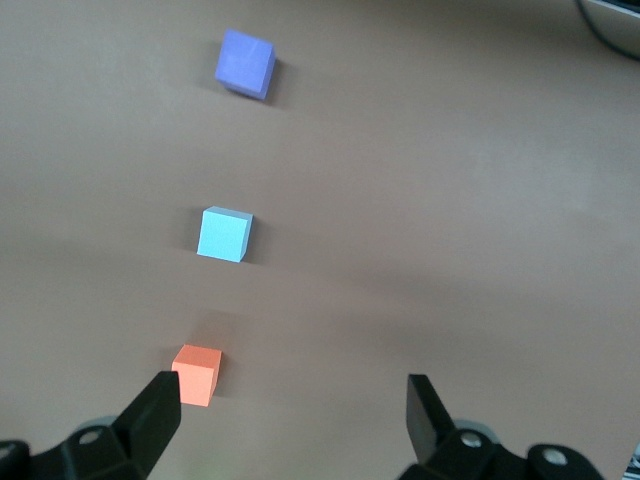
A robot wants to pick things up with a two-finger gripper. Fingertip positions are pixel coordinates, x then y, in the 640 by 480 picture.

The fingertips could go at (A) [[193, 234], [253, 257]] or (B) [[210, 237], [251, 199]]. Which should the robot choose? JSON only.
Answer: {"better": "A", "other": "finger_hits_object"}

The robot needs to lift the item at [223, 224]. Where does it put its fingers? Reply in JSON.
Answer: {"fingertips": [[198, 226], [253, 239]]}

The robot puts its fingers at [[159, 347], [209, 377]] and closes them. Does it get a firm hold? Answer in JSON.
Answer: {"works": false, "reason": "finger_hits_object"}

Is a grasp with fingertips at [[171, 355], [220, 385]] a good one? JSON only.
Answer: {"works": true}

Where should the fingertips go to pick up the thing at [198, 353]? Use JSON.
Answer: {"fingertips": [[175, 372], [231, 369]]}

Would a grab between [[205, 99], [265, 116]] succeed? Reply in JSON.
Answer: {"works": false, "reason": "misses"}

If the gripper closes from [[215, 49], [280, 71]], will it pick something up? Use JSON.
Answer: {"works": true}

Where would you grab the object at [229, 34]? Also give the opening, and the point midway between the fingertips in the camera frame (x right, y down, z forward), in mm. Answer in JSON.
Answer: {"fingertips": [[216, 57], [276, 77]], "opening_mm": 83, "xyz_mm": [-101, -232, 512]}

